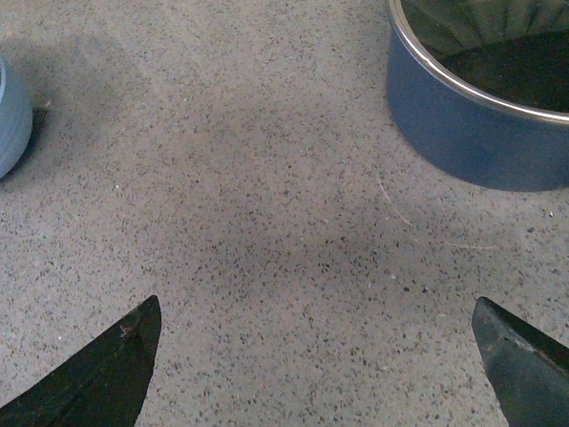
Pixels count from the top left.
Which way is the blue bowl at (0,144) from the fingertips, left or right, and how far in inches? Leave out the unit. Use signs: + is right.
-8.3
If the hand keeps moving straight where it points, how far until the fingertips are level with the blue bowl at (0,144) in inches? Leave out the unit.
7.5
